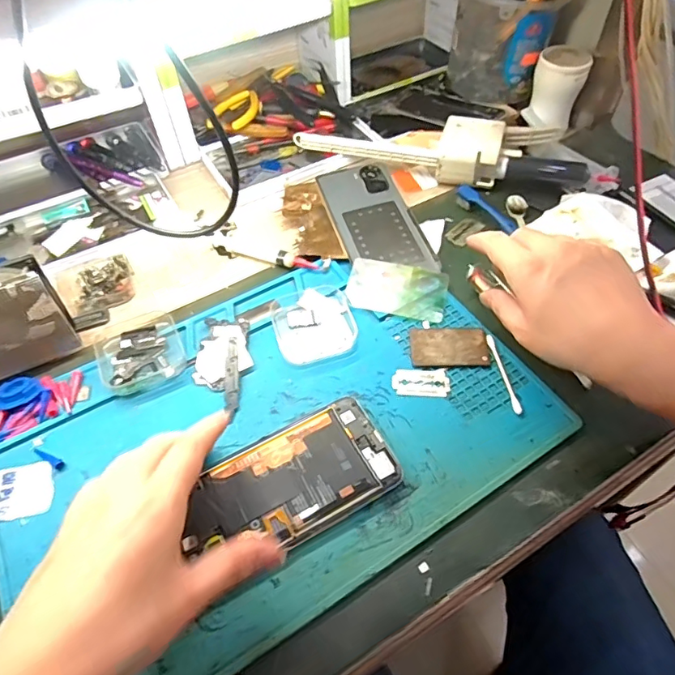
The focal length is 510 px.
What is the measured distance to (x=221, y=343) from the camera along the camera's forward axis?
16.17 inches

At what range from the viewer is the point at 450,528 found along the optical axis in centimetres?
33.1

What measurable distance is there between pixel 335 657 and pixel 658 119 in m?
0.565

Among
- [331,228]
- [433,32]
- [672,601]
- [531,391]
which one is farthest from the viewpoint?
[672,601]

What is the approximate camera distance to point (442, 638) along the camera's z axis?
0.874m

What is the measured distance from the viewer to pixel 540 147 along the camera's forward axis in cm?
54.9

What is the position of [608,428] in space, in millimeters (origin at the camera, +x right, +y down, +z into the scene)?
(196, 65, 369)

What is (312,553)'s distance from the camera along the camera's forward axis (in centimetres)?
32.3

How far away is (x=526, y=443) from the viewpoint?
0.361 metres

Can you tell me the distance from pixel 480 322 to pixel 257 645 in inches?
11.10

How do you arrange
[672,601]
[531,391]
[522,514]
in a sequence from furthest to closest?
1. [672,601]
2. [531,391]
3. [522,514]

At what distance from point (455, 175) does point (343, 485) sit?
0.343 m

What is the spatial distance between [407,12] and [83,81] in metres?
0.463

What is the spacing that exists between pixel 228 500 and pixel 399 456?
0.387 ft

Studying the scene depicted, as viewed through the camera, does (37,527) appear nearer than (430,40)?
Yes

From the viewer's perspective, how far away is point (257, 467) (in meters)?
0.350

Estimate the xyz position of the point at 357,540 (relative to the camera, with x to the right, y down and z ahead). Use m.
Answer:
(0.013, 0.127, 0.326)

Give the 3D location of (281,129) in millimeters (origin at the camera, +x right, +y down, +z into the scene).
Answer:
(-64, -239, 581)

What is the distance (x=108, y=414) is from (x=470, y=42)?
54.1cm

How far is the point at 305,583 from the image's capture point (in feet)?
1.024

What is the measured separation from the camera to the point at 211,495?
1.113ft

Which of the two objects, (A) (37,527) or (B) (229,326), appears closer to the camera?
(A) (37,527)

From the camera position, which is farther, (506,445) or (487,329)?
(487,329)
